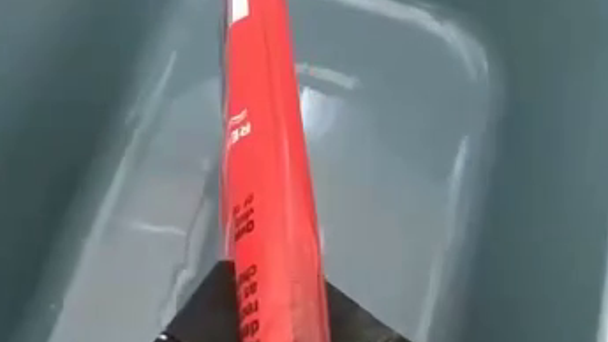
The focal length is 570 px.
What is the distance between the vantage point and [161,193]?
221 millimetres

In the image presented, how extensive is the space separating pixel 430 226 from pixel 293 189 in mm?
162

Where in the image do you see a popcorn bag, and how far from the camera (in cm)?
[268, 140], 9.2 cm

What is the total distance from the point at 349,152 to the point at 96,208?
106mm

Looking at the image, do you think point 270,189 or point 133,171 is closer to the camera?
point 270,189

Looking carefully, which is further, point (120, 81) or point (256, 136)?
point (120, 81)

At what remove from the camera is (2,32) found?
13.6 centimetres

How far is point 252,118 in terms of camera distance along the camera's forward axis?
0.313 feet

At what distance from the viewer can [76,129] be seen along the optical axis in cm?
19.9

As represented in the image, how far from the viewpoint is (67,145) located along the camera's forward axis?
196mm

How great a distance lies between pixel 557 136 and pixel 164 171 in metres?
0.145

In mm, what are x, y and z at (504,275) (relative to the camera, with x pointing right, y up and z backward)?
(69, -37, -213)

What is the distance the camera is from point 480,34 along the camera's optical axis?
0.872 feet

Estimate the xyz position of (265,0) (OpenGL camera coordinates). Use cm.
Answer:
(-0.8, 3.3, -11.3)

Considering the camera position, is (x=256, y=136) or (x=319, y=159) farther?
(x=319, y=159)

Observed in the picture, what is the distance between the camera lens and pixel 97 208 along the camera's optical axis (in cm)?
21.2

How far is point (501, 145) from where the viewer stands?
0.824 ft

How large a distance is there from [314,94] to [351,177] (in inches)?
1.57
